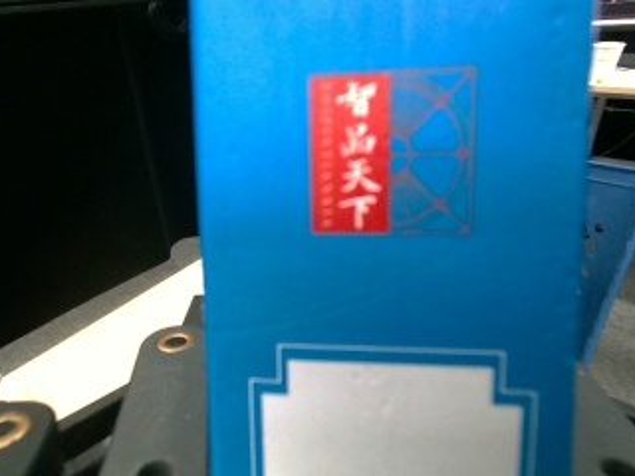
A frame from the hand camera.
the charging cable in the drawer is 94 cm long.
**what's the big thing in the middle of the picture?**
a blue box

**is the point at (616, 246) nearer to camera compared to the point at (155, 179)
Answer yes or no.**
Yes

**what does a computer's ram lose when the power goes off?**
the data stored in it

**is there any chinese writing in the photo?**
yes, there are white chinese characters on a red patch.

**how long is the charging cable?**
the charging cable is 94 cm long.

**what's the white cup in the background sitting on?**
a table or shelf

